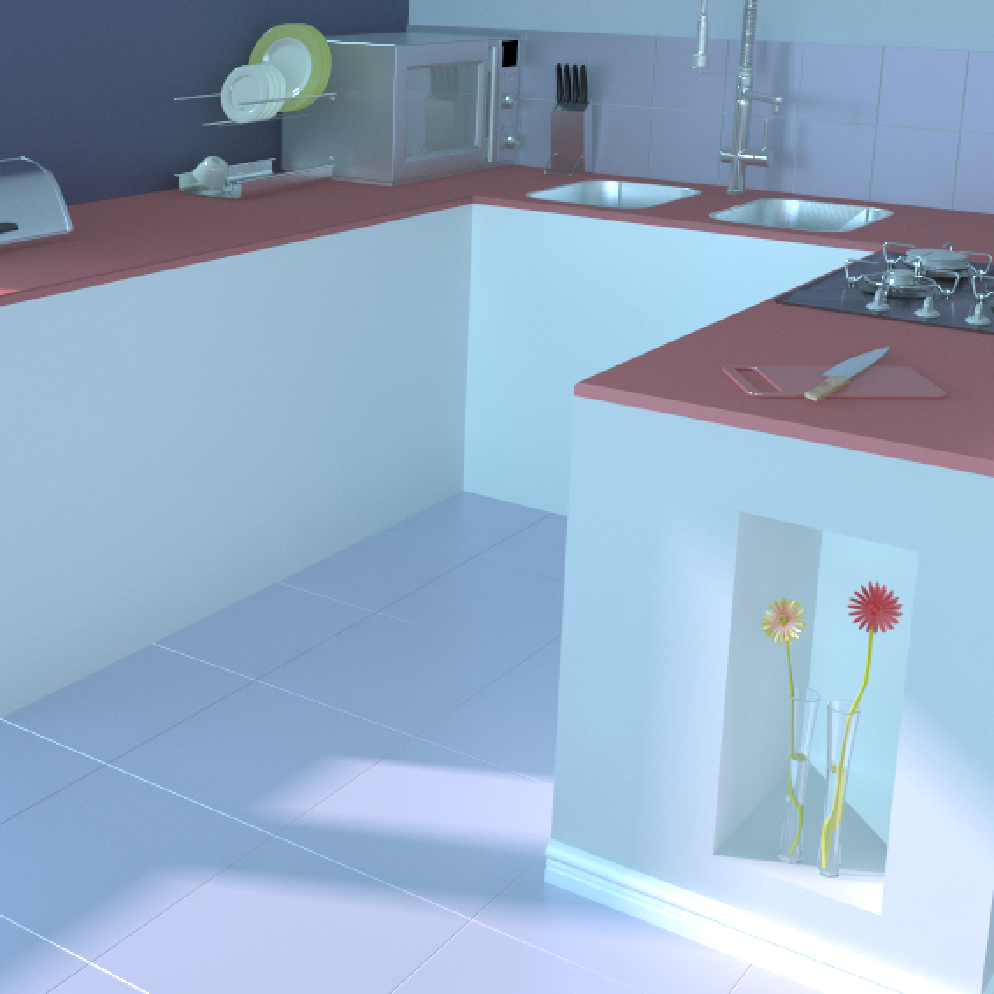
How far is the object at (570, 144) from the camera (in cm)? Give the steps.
Edges: (570, 107), (570, 174)
Physical size ≈ 17.7 cm
Apparent size = 174 - 107 = 67 px
Focal length ≈ 1560 px
Depth = focal length * physical size / apparent size = 1560 * 17.7 / 67 = 412.1 cm
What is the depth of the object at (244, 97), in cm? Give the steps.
Edges: (248, 64), (248, 122)
Physical size ≈ 14.0 cm
Apparent size = 122 - 64 = 58 px
Depth = focal length * physical size / apparent size = 1560 * 14.0 / 58 = 376.6 cm
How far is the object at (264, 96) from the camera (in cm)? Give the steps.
Edges: (264, 62), (263, 120)
Physical size ≈ 13.8 cm
Apparent size = sqrt((264 - 263)^2 + (120 - 62)^2) = 58 px
Depth = focal length * physical size / apparent size = 1560 * 13.8 / 58 = 371.2 cm
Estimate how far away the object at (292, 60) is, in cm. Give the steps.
Edges: (269, 29), (314, 101)
Physical size ≈ 21.0 cm
Apparent size = sqrt((314 - 269)^2 + (101 - 29)^2) = 85 px
Depth = focal length * physical size / apparent size = 1560 * 21.0 / 85 = 385.4 cm
